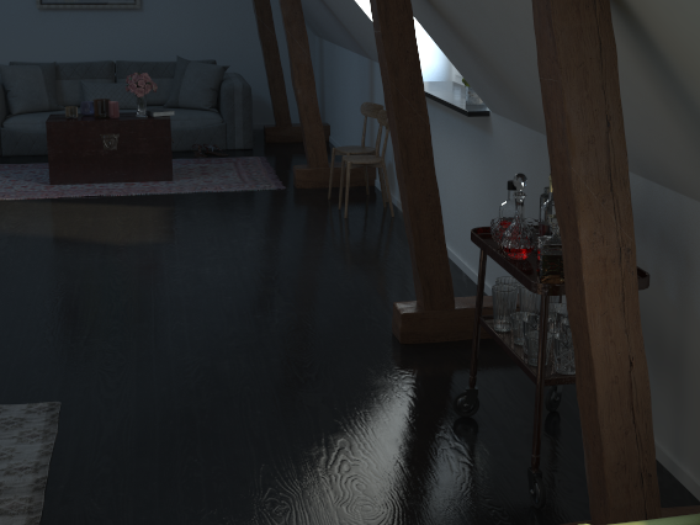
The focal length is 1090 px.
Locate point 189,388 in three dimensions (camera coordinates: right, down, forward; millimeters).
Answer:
(-642, 505, 4465)

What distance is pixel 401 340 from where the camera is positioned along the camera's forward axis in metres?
4.94

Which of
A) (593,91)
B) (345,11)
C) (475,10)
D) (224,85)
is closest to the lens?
(593,91)

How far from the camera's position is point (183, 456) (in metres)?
3.86

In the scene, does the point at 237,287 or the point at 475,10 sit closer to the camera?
the point at 475,10

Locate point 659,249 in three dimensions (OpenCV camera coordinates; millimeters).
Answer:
(1057, -43, 3673)

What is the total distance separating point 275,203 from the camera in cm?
781

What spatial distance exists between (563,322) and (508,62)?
1.15 meters

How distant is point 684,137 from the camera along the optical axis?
2.99 m

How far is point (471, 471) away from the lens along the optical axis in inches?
146

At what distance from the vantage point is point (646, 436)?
286 centimetres

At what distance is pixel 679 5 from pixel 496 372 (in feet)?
8.25

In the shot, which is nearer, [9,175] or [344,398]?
[344,398]

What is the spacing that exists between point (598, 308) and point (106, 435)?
80.6 inches

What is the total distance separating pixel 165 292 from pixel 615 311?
3.41 metres

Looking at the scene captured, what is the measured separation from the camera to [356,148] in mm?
7824

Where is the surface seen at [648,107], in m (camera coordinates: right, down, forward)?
(0.86, -0.44, 3.07)

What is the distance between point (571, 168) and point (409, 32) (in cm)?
212

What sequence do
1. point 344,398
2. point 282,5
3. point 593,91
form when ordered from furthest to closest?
point 282,5
point 344,398
point 593,91

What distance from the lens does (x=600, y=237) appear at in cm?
269

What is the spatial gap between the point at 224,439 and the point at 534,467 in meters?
1.17

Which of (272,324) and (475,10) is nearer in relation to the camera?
(475,10)

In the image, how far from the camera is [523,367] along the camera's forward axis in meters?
3.54
